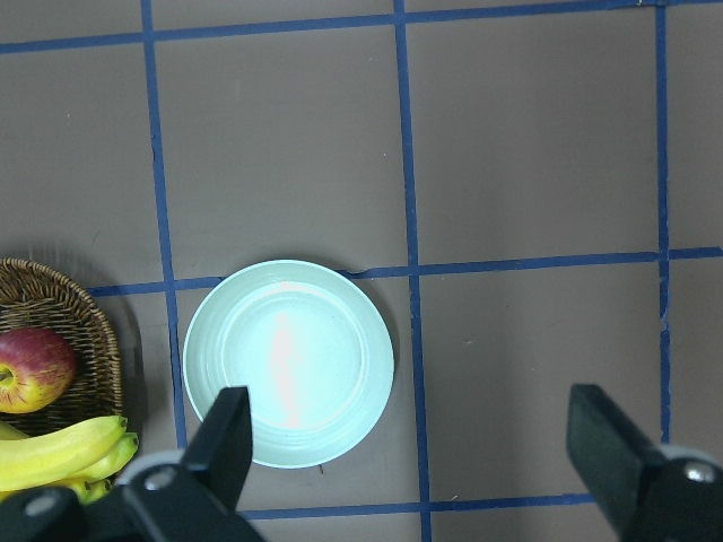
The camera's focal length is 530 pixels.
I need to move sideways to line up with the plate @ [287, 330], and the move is 9.9 cm left.
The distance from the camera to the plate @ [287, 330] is 51.0 cm.
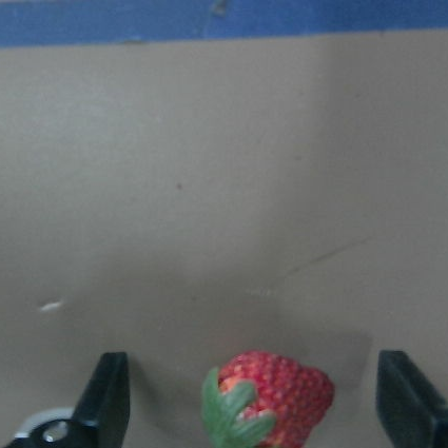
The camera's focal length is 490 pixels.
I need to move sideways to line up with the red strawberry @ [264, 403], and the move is 0.2 cm right.
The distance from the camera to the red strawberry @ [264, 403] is 13.5 cm.
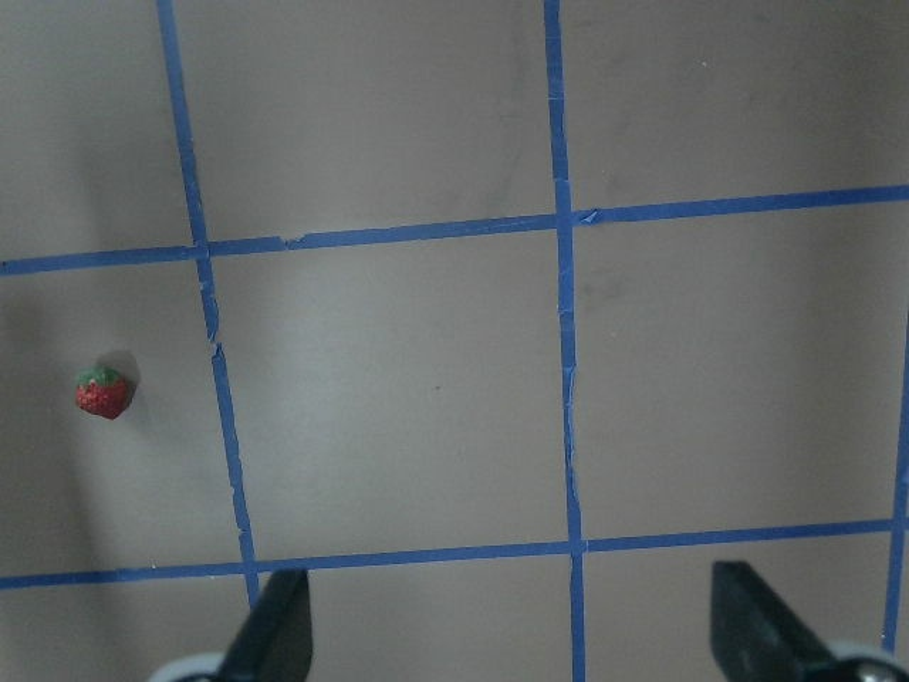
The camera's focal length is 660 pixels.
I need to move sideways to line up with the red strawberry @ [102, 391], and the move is 25.1 cm left.
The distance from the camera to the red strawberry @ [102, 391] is 44.0 cm.
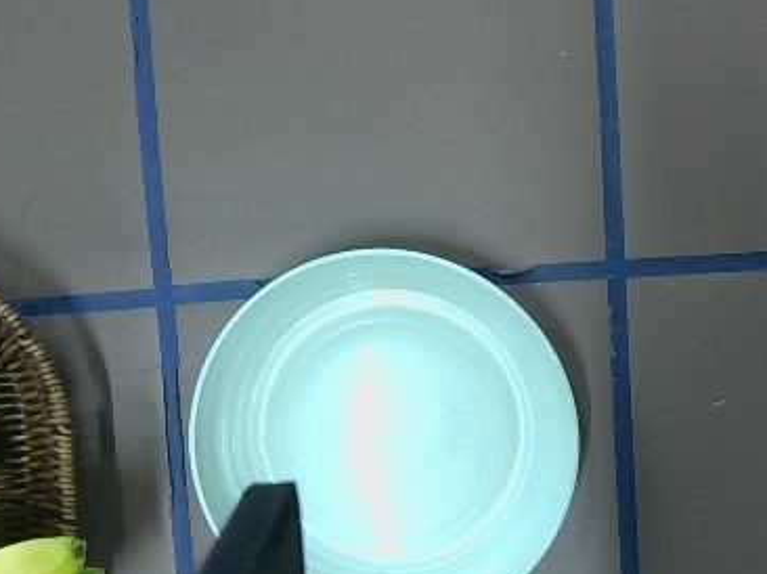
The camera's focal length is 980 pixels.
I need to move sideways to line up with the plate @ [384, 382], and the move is 9.2 cm left.
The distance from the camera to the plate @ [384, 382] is 51.1 cm.
